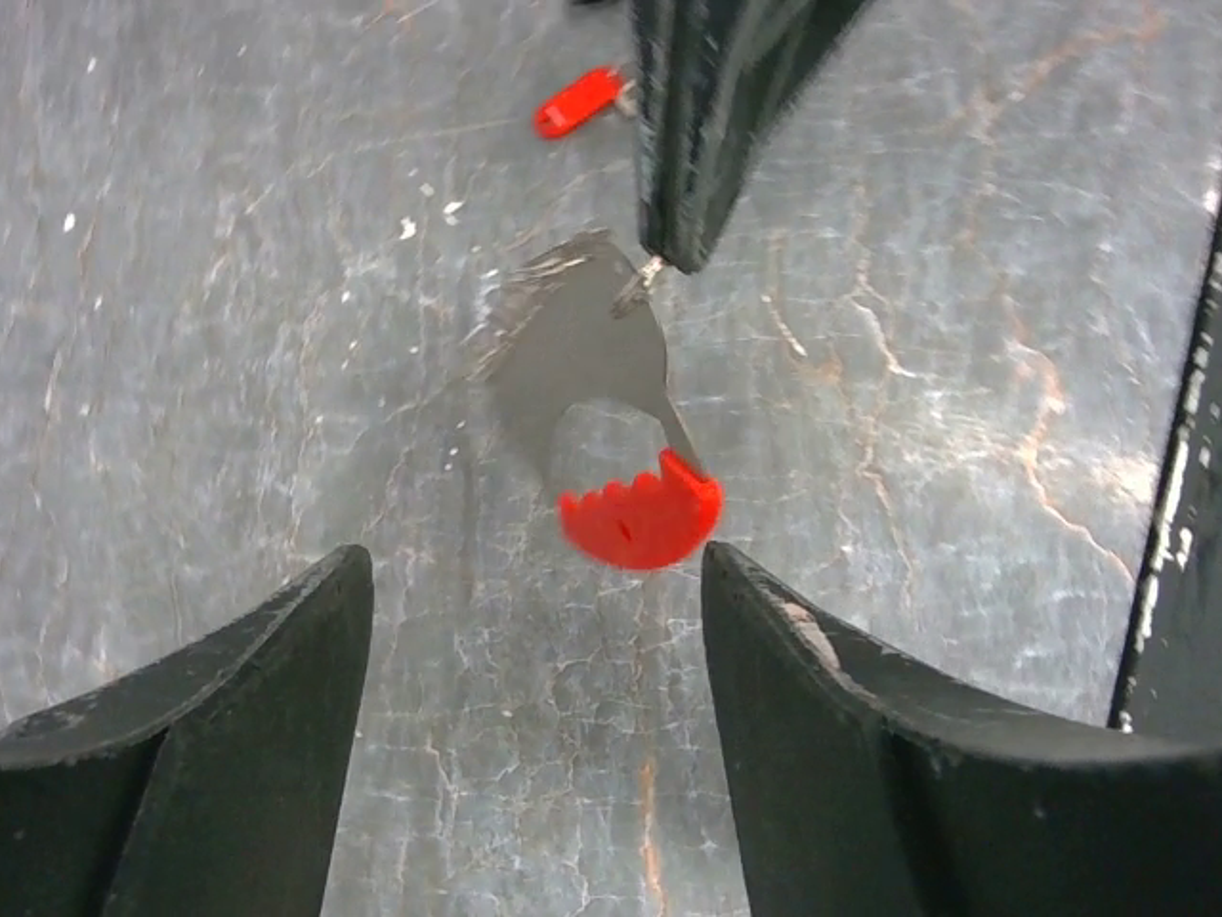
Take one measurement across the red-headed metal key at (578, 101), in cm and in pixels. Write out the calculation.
Real size: about 4.9 cm
Edge pixels: (536, 129), (621, 74)
Apparent size = sqrt((621 - 536)^2 + (129 - 74)^2) = 101 px
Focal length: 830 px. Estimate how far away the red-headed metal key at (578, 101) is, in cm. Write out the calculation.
Distance = focal length * real size / apparent size = 830 * 4.9 / 101 = 40.3 cm
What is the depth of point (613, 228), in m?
0.393
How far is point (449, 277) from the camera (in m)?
0.406
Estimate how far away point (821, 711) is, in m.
0.085
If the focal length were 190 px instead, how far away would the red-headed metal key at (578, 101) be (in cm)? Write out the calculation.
Distance = focal length * real size / apparent size = 190 * 4.9 / 101 = 9.2 cm
